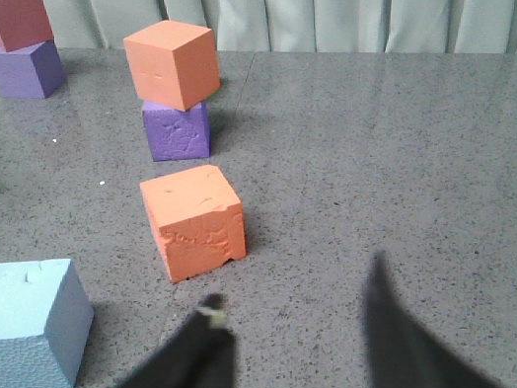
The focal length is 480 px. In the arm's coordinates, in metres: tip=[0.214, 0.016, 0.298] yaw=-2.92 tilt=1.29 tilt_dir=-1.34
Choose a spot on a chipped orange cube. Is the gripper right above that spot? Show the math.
Chipped orange cube: at (192, 204)
Going straight down, the gripper lands: below the picture
Offset right in the picture ≈ -0.080 m
Offset up in the picture ≈ 0.211 m
Picture right, in the arm's axes = (cos(yaw), sin(yaw)) = (cos(-2.92), sin(-2.92)) = (-0.976, -0.220)
Picture up, in the arm's axes = (-sin(yaw), cos(yaw)) = (0.220, -0.976)
Move = offset right * picture right + offset up * picture up = -0.080 * (-0.976, -0.220) + 0.211 * (0.220, -0.976) = (0.124, -0.188) m
Target = tip + move = (0.214, 0.016) + (0.124, -0.188) = (0.338, -0.172) m
Distance to move = sqrt(0.124^2 + (-0.188)^2) = 0.225 m
Lined up (within 0.02 m)? 0.225 >= 0.02, so no
